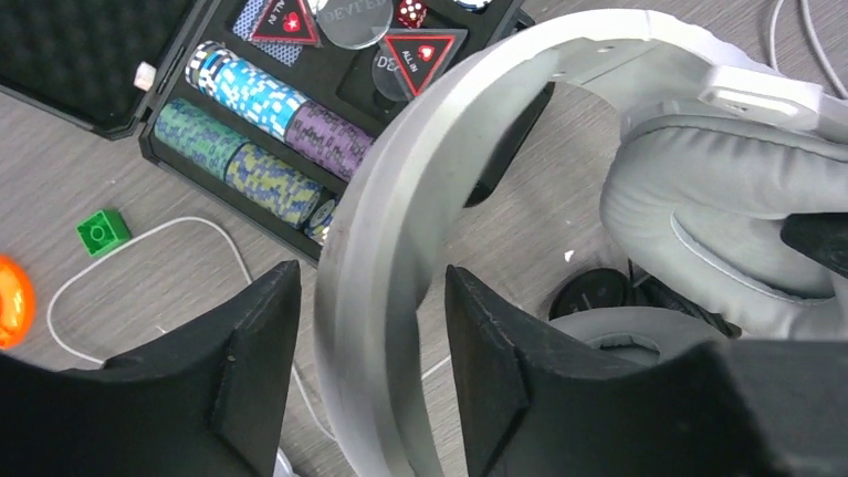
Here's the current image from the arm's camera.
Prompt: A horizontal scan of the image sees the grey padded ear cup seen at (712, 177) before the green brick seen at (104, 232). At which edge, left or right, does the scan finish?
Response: left

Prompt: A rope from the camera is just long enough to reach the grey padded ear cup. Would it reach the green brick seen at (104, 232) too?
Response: no

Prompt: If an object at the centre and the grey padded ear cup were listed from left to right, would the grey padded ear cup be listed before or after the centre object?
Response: after

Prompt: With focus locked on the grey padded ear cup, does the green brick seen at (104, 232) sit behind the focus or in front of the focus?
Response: behind the focus

